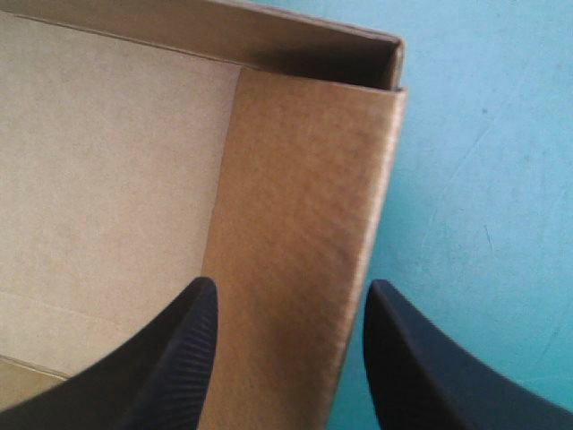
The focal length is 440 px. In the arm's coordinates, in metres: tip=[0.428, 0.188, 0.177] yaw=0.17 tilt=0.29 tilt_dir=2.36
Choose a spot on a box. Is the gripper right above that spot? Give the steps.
Box: at (188, 139)
Going straight down, the gripper lands at: (290, 310)
Gap right in the picture: about -0.061 m
Gap up in the picture: about 0.045 m
Picture right, in the arm's axes = (cos(yaw), sin(yaw)) = (cos(0.17), sin(0.17)) = (0.986, 0.169)
Picture up, in the arm's axes = (-sin(yaw), cos(yaw)) = (-0.169, 0.986)
Move = gap right * picture right + gap up * picture up = -0.061 * (0.986, 0.169) + 0.045 * (-0.169, 0.986) = (-0.068, 0.034) m
Goal = tip + move = (0.428, 0.188) + (-0.068, 0.034) = (0.360, 0.222) m
Length of the move = sqrt((-0.068)^2 + 0.034^2) = 0.076 m
Lined up (within 0.02 m)? 0.076 >= 0.02, so no
